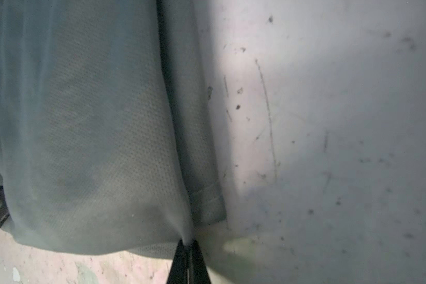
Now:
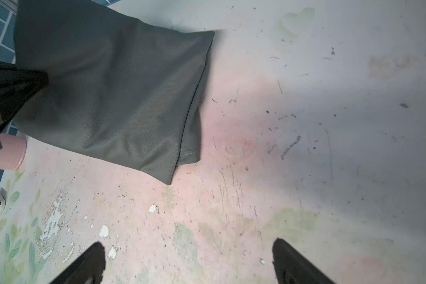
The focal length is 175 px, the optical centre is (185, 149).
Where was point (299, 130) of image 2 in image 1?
[208, 75]
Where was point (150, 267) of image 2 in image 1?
out of view
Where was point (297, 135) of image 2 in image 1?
[206, 87]
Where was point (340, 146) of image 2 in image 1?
[286, 91]
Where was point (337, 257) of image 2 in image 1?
out of view
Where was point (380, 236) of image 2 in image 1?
[379, 280]
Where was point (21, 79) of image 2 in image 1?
moved
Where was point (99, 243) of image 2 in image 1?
on the gripper
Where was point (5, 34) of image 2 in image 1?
out of view
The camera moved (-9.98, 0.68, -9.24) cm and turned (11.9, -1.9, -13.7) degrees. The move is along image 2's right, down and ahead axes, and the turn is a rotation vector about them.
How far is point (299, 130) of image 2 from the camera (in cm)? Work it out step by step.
In image 1: (208, 75)
Lens distortion: small, but non-square pixels can throw off triangulation
Depth ≈ 18.5 cm
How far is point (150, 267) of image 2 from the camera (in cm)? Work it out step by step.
In image 1: out of view, so can't triangulate
Depth ≈ 23.0 cm
